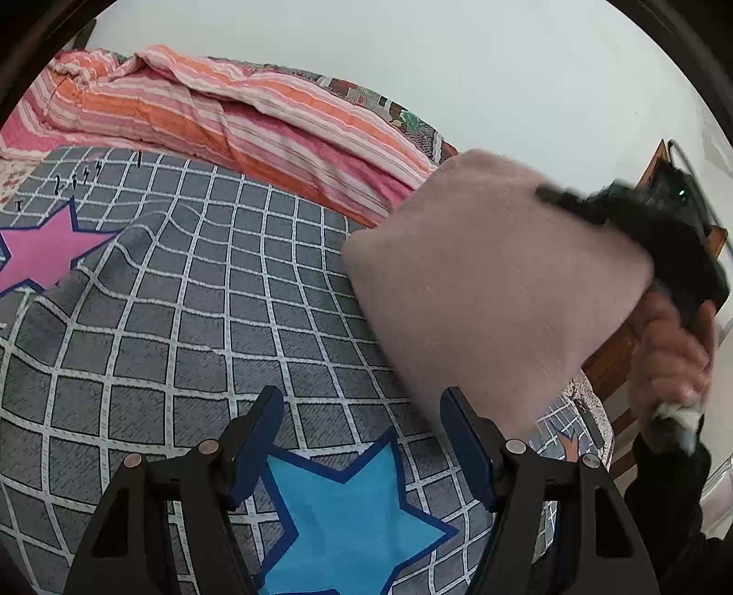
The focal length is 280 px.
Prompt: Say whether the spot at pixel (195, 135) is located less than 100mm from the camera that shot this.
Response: no

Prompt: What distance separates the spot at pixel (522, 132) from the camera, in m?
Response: 0.613m

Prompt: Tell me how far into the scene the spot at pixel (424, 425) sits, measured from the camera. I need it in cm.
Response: 23.4cm

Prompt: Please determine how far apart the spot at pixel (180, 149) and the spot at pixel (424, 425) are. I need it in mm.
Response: 514mm

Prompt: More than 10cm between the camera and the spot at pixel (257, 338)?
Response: yes

